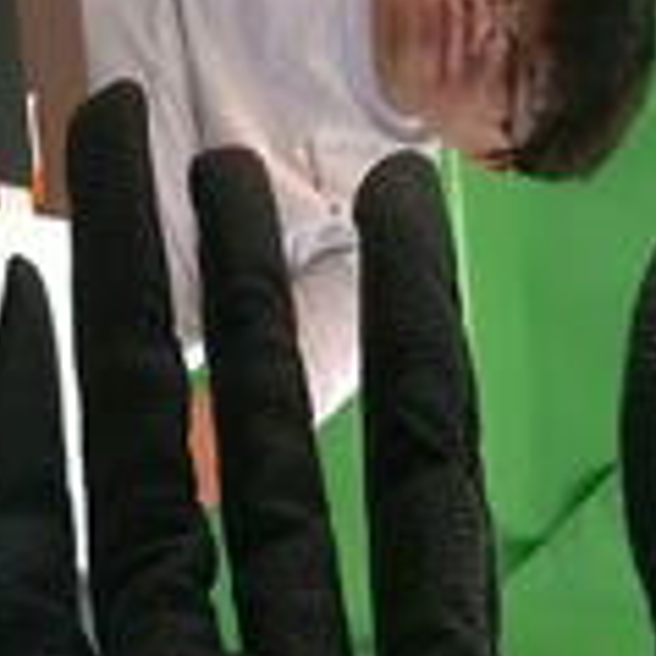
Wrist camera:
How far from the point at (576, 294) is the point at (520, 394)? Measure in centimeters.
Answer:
Approx. 16.6 cm
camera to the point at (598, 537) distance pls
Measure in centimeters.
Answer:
Approx. 144.0 cm
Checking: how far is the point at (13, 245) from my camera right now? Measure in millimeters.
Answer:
Approx. 289 mm
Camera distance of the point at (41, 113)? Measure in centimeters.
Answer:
Approx. 35.1 cm
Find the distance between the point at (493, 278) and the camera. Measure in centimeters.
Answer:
Approx. 145.7 cm
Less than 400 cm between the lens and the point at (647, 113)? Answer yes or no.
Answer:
Yes
